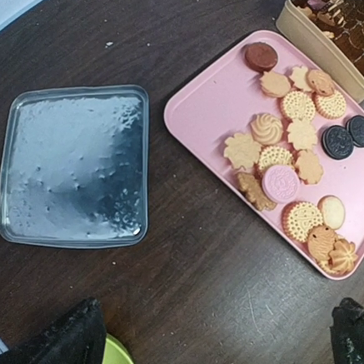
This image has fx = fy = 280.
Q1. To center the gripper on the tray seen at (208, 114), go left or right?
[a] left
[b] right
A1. [a]

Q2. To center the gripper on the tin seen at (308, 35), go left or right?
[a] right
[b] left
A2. [a]

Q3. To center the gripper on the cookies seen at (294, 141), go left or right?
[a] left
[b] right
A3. [b]

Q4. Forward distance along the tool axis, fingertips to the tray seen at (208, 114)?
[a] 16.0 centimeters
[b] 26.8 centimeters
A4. [b]

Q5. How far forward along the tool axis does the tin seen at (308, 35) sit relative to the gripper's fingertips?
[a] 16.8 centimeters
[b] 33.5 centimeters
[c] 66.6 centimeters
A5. [b]

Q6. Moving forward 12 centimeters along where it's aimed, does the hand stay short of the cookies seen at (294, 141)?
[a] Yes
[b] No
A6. [a]

